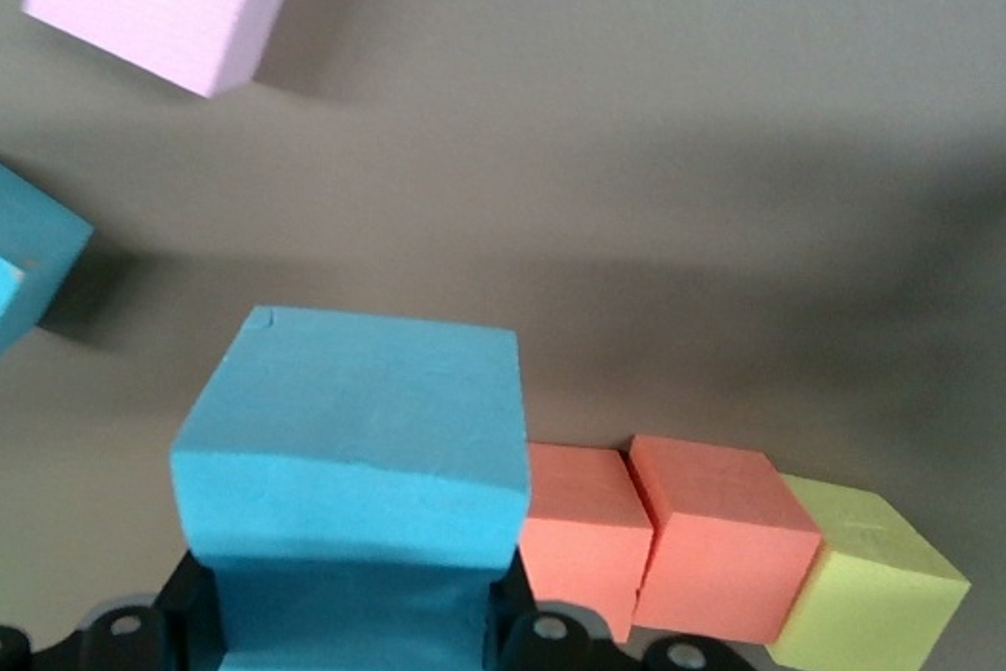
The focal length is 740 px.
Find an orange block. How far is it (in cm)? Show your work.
Location: (734, 546)
Endpoints: (656, 533), (815, 556)
Apparent size = √((815 − 656)² + (556 − 533)²) = 161 px
Real size ≈ 6.5 cm
Depth = focal length × real size ÷ apparent size = 740 × 6.5 ÷ 161 = 29.9 cm
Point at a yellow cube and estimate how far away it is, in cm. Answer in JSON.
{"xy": [875, 607], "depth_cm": 29.8}
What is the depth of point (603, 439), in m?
0.34
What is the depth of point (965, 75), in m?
0.28
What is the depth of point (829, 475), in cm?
34.7
